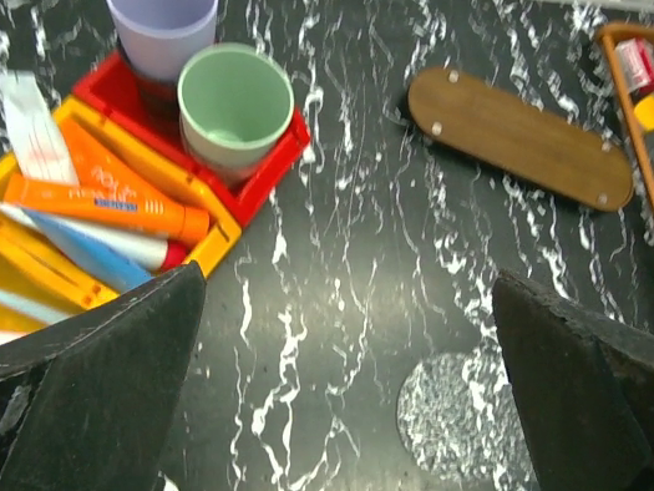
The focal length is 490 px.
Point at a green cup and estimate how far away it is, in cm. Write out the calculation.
Pixel: (233, 89)
Edges: (192, 155), (266, 57)
Size in the image = √((266 − 192)² + (155 − 57)²) = 123 px
Actual size ≈ 9.9 cm
Distance = focal length × actual size / size in the image = 490 × 9.9 / 123 = 39.4 cm
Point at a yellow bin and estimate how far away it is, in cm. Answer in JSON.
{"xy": [4, 256], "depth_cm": 35.9}
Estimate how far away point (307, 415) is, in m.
0.45
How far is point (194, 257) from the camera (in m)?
0.42
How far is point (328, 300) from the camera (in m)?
0.49
